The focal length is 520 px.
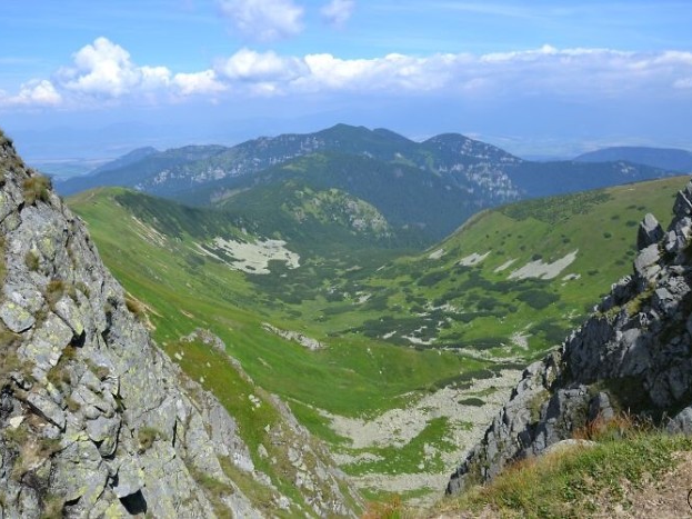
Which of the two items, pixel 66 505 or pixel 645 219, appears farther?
pixel 645 219

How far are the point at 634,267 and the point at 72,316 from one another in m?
46.7

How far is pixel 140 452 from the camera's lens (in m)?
27.3

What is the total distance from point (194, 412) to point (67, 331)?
1547 cm

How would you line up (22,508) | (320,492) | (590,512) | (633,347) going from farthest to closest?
(320,492) > (633,347) > (22,508) > (590,512)

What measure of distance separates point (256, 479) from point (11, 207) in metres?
29.9

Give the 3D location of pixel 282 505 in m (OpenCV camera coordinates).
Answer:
(-5.43, 20.93, 43.96)

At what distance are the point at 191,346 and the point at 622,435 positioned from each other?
53723mm

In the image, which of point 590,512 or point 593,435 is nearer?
point 590,512

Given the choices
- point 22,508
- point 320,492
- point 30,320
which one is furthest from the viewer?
point 320,492

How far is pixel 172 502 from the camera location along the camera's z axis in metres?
27.8

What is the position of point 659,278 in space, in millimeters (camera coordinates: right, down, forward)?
(25741, 1556, 43288)

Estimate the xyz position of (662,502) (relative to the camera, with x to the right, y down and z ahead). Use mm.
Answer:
(8667, 6671, 14424)

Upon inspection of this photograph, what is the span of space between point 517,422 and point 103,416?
3666 centimetres

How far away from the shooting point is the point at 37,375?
868 inches

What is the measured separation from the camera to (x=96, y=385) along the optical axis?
24676 millimetres

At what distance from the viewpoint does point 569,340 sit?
52.8 metres

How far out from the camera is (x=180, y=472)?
2965cm

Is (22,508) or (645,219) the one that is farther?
(645,219)

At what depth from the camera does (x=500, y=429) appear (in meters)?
48.5

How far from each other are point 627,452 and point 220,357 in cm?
5748

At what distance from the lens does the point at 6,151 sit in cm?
3077

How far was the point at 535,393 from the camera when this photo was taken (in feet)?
165
